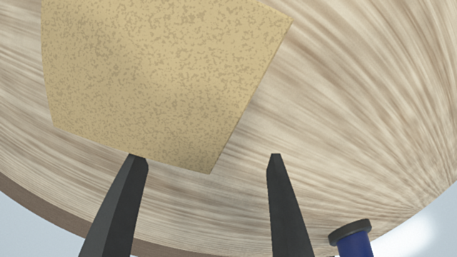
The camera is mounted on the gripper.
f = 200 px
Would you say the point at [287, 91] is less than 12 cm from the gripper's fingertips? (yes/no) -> Yes.
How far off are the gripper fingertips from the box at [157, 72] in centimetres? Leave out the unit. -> 5.6
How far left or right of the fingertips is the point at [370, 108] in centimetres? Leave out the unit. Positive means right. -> 11.8
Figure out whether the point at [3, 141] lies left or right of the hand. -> left
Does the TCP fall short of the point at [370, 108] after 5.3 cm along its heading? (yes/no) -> No.
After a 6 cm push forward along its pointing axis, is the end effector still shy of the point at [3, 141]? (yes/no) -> No.
